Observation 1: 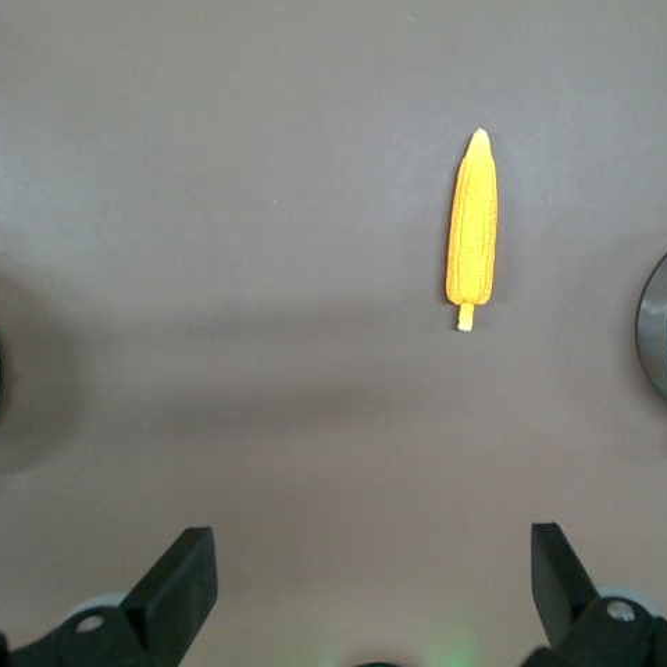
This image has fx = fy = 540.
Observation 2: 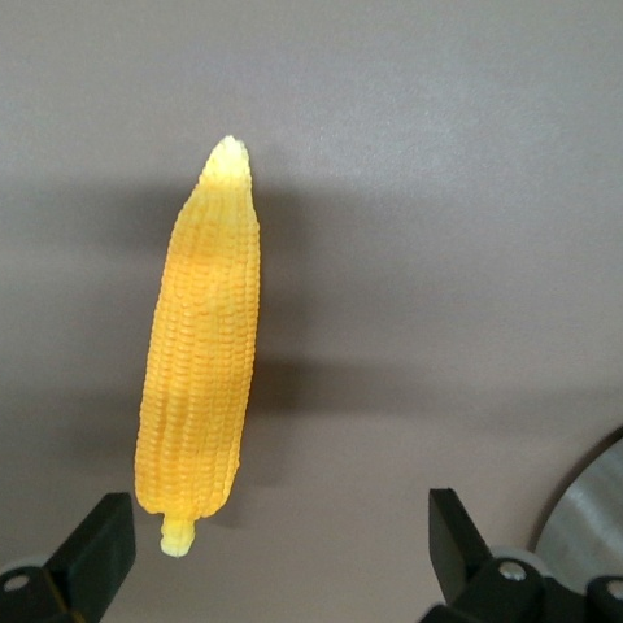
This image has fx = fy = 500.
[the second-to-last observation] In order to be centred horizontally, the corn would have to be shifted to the left.
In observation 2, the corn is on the left.
